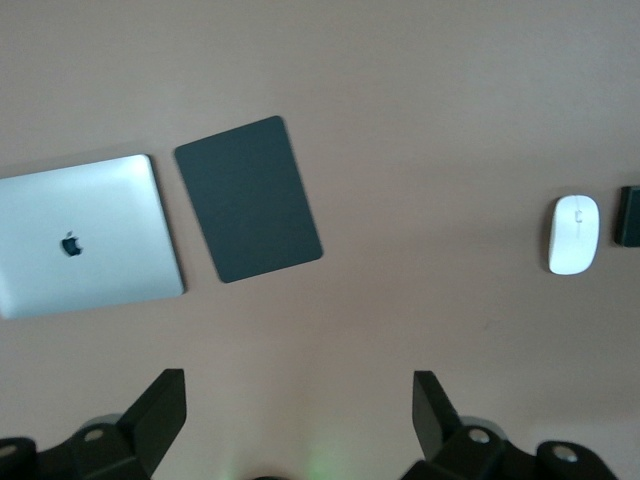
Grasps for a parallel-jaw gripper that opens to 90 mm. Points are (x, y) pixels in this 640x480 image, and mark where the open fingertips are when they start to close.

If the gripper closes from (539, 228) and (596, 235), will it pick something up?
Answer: Yes

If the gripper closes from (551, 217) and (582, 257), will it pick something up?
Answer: No

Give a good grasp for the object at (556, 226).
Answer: [[534, 246], [595, 258]]

